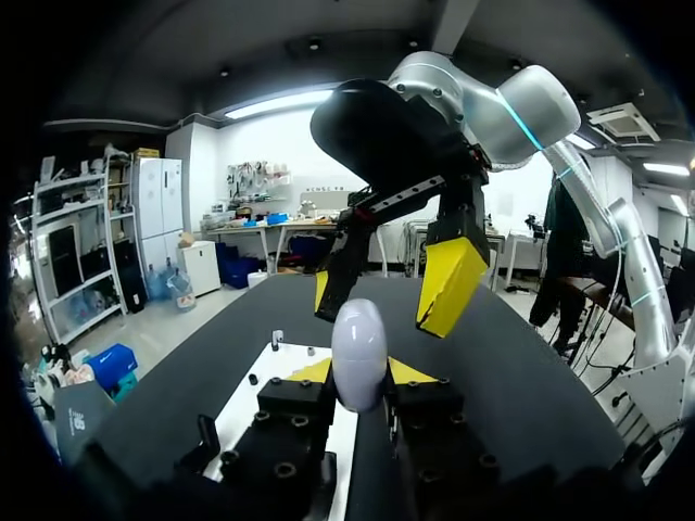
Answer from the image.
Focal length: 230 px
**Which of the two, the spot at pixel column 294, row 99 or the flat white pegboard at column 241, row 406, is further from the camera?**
the spot at pixel column 294, row 99

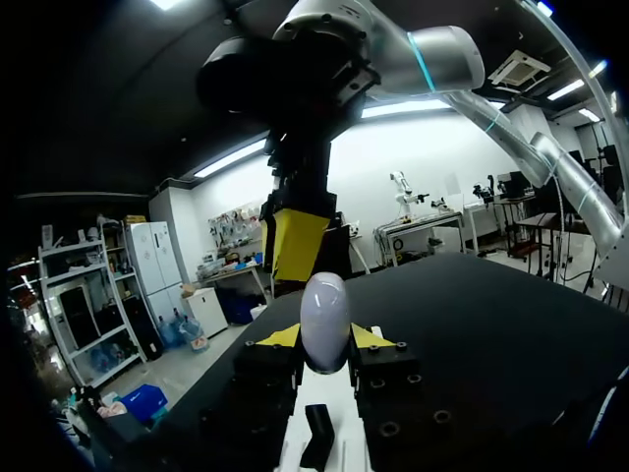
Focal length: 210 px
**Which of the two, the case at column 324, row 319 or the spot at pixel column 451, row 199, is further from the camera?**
the spot at pixel column 451, row 199

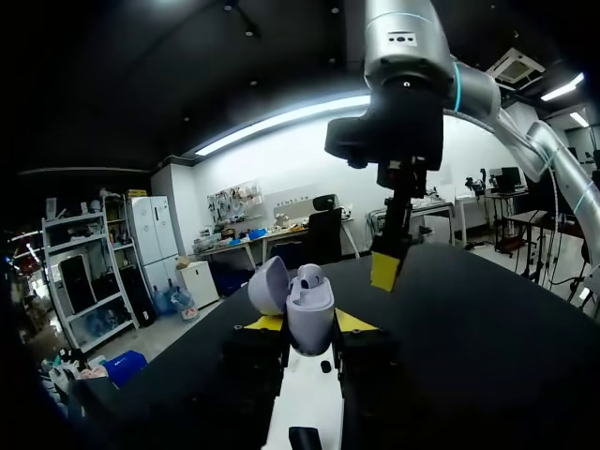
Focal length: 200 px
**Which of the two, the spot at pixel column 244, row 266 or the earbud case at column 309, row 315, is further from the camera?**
the spot at pixel column 244, row 266

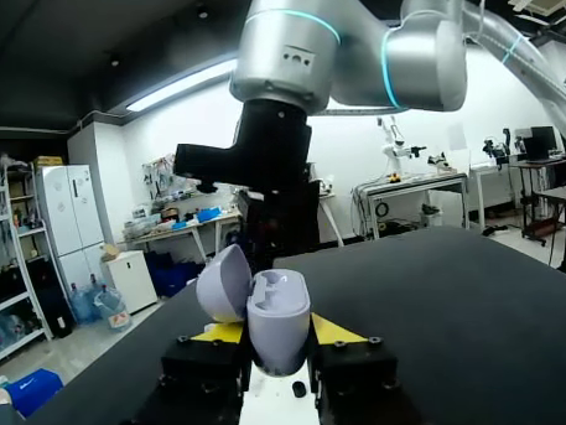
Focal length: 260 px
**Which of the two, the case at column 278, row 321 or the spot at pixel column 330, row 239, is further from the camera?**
the spot at pixel column 330, row 239

